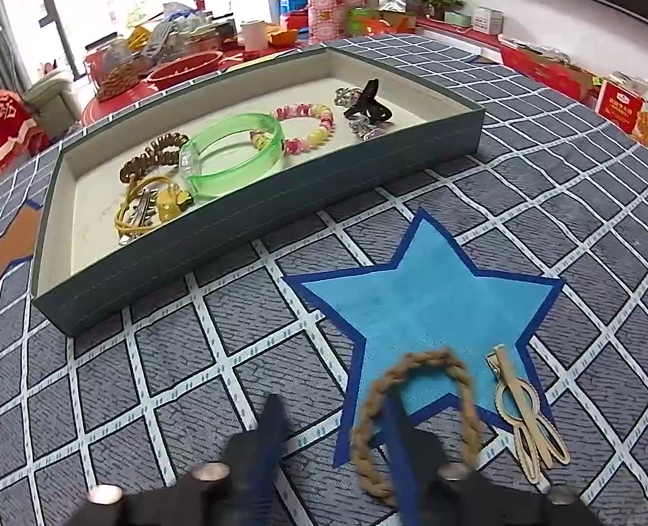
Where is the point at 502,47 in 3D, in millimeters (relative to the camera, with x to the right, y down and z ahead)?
(891, -1153, 1447)

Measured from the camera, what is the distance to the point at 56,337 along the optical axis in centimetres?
15.7

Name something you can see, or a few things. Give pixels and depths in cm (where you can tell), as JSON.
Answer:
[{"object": "beaded bracelet", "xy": [309, 126]}, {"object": "gold hair clip", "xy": [524, 414], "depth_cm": 11.1}, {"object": "green bangle", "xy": [236, 153]}, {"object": "tan braided bracelet", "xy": [416, 420]}, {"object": "black clip", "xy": [370, 103], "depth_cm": 25.1}, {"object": "blue star", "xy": [422, 298], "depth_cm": 15.4}]

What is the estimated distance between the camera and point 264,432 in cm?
9.4

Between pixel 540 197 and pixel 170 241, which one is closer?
pixel 170 241

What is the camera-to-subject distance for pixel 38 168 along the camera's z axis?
1.107 ft

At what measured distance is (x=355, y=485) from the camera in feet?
0.341

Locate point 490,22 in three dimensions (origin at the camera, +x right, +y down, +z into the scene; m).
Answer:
(0.936, -1.445, 1.588)

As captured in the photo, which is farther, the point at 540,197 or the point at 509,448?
the point at 540,197

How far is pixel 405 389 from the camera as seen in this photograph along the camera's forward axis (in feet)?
0.415

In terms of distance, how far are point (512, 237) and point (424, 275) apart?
6.0 centimetres

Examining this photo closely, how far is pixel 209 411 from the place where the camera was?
0.415ft

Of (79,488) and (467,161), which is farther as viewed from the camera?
(467,161)

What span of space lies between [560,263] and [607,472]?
0.360 ft

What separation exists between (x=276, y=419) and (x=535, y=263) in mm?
146

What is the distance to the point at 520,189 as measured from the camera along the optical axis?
205 millimetres

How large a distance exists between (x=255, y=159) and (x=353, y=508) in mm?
182

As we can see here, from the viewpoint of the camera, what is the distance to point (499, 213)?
189 mm
